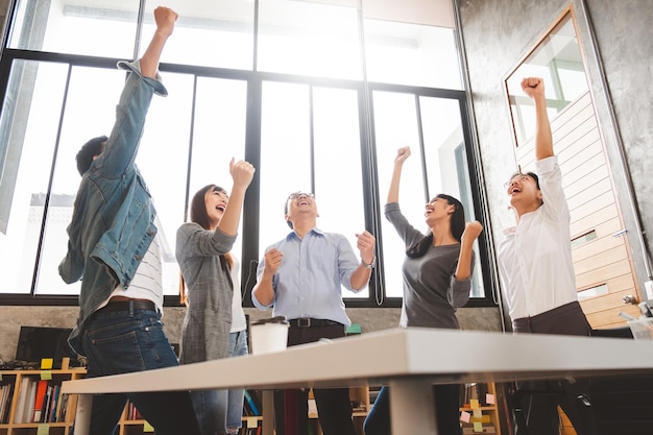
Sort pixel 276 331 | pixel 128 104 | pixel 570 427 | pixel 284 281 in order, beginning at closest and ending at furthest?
pixel 276 331, pixel 128 104, pixel 284 281, pixel 570 427

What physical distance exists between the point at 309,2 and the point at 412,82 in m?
1.38

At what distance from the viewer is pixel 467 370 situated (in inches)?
12.6

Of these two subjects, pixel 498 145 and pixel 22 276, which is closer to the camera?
pixel 22 276

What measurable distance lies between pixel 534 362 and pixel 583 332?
1476 millimetres

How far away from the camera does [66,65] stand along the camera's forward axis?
4398 mm

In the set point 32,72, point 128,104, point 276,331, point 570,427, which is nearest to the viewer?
point 276,331

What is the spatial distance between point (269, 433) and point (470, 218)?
384 centimetres

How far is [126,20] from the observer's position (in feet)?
15.4

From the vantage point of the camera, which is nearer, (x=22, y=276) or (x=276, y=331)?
(x=276, y=331)

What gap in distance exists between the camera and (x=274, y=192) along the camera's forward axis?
438 cm

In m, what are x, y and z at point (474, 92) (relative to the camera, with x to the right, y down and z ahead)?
(1.55, -1.32, 5.00)

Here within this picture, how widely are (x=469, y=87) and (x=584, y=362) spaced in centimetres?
510

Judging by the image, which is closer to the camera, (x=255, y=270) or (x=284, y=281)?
(x=284, y=281)

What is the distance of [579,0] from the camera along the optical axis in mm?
3395

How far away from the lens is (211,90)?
4.58m

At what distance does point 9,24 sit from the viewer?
14.4 feet

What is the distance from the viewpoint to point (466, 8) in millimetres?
5094

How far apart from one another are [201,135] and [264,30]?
4.61ft

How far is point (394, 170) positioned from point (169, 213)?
239 cm

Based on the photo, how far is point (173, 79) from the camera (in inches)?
179

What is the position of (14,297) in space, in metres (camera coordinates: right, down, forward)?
(-2.40, 0.62, 3.65)

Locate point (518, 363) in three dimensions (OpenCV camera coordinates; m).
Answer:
(0.14, 0.11, 0.34)
